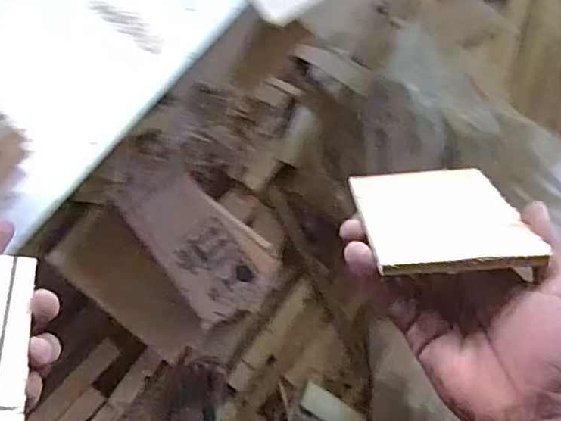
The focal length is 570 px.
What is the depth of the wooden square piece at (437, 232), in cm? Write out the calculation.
Edge pixels: (366, 239), (551, 246)
Actual size ≈ 11.8 cm
Size in pixels = sqrt((551 - 366)^2 + (246 - 239)^2) = 185 px
Depth = focal length * actual size / size in pixels = 570 * 11.8 / 185 = 36.4 cm
